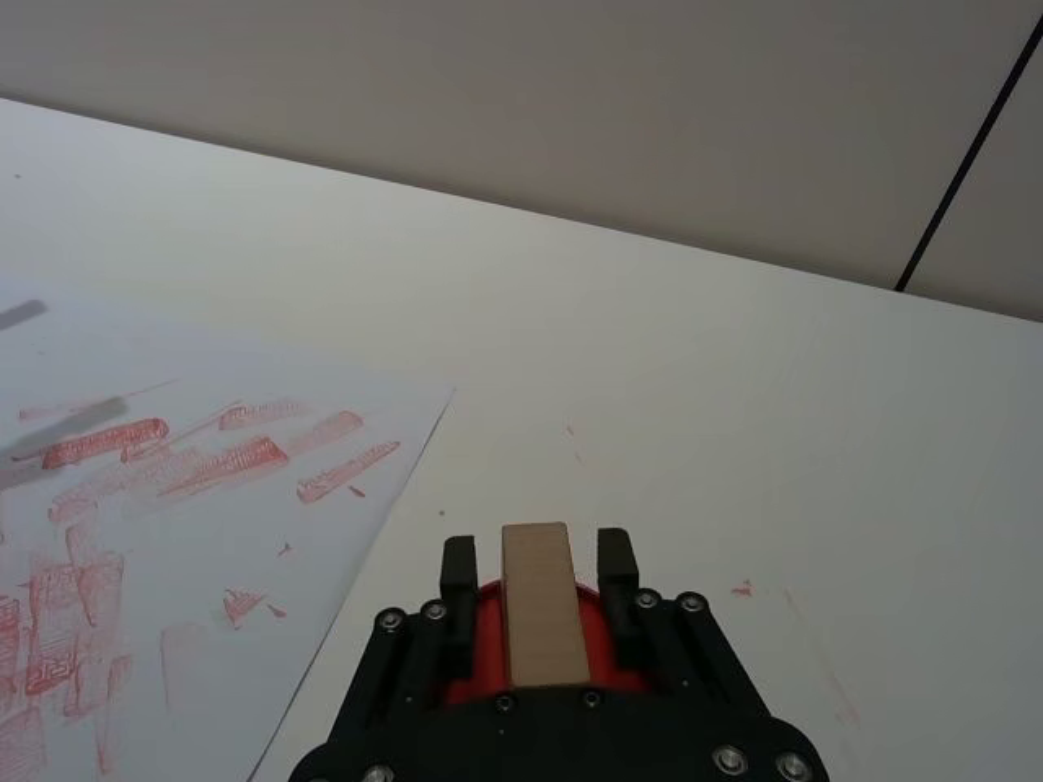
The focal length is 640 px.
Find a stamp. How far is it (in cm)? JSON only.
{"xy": [541, 619], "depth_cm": 14.2}
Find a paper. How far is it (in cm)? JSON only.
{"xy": [165, 540], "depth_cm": 22.2}
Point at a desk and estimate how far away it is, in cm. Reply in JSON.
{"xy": [734, 409], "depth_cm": 29.1}
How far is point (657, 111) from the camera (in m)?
0.357
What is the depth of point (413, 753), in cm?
10.0
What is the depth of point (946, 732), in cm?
20.0
